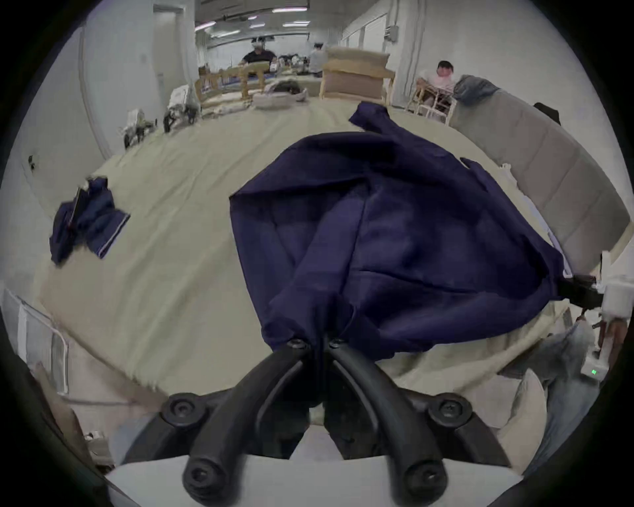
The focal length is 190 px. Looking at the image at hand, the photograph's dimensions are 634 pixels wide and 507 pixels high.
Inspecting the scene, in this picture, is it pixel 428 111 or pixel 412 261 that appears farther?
pixel 428 111

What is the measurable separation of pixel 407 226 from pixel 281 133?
0.37 m

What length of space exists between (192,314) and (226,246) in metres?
0.08

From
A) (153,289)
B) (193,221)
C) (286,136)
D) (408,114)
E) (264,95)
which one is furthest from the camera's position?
(408,114)

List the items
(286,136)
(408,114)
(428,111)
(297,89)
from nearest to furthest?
(286,136)
(297,89)
(408,114)
(428,111)

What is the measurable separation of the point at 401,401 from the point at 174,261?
242 millimetres

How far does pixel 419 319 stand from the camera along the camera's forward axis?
5.27 inches

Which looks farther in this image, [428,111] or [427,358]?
[428,111]

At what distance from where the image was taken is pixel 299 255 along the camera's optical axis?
174 millimetres

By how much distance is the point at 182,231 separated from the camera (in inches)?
8.12

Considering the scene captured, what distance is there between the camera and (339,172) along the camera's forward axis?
0.21m

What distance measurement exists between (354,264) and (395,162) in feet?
0.53

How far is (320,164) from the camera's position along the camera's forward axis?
0.20 m

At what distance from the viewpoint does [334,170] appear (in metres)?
0.21

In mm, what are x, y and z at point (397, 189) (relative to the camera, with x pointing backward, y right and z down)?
(-215, 102, -82)

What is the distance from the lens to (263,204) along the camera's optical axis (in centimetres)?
20.1

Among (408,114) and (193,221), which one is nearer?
(193,221)

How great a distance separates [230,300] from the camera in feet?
0.54

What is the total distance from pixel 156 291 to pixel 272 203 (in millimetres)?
171

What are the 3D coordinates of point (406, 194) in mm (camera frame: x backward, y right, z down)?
(-215, 113, -76)

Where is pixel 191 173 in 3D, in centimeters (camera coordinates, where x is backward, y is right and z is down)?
(-28.4, -23.8, -15.4)

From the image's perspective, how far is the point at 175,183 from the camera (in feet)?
0.88

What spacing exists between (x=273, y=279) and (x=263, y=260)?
2.2 cm
